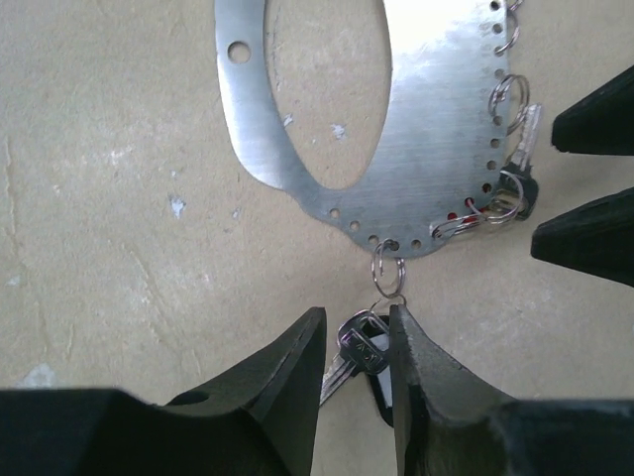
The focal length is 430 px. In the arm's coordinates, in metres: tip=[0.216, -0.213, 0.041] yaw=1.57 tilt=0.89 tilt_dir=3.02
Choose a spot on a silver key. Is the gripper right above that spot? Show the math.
Silver key: pixel (361, 357)
Going straight down, the gripper lands at: (351, 306)
Gap right in the picture ≈ 0.004 m
Gap up in the picture ≈ -0.021 m
Picture right, in the arm's axes = (cos(yaw), sin(yaw)) = (cos(1.57), sin(1.57)) = (0.001, 1.000)
Picture up, in the arm's axes = (-sin(yaw), cos(yaw)) = (-1.000, 0.001)
Move = gap right * picture right + gap up * picture up = 0.004 * (0.001, 1.000) + (-0.021) * (-1.000, 0.001) = (0.021, 0.004) m
Target = tip + move = (0.216, -0.213) + (0.021, 0.004) = (0.237, -0.209) m
Distance to move = sqrt(0.021^2 + 0.004^2) = 0.021 m
Lined up (within 0.02 m)? 0.021 >= 0.02, so no
